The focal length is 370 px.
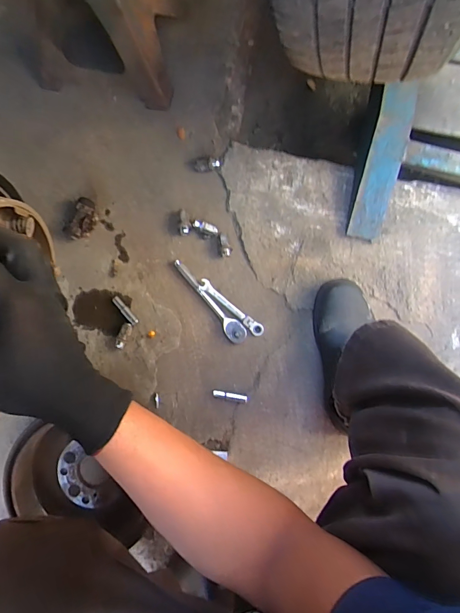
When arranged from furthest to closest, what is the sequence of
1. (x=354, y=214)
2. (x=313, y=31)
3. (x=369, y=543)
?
(x=354, y=214)
(x=313, y=31)
(x=369, y=543)

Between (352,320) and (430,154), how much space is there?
1.103 feet

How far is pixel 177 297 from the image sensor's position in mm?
723

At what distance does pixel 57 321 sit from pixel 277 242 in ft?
1.67

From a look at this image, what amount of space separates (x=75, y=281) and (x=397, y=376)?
1.967 ft

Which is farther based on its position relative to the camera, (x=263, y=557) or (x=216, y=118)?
(x=216, y=118)

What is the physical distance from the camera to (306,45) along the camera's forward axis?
0.40m

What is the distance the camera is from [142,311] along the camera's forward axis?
0.71 metres

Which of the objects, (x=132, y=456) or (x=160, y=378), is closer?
(x=132, y=456)

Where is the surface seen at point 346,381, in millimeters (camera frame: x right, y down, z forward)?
(156, 100, 490)

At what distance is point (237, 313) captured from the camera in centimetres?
71.1

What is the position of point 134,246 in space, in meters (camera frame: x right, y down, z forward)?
(-0.187, -0.118, 0.724)

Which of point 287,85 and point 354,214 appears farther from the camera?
point 287,85

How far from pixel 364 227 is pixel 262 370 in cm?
33.6

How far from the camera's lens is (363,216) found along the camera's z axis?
69.6 centimetres

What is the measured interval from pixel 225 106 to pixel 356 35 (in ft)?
1.45

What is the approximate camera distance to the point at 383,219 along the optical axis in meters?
0.71

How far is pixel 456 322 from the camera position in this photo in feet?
2.29

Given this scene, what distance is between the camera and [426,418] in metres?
0.28

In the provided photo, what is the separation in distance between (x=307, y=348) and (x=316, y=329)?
0.145 feet

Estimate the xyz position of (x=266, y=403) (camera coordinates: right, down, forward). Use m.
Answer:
(0.071, 0.187, 0.707)

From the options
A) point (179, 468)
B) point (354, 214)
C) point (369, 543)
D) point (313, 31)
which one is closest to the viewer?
point (369, 543)

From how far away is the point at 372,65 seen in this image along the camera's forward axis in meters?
0.42
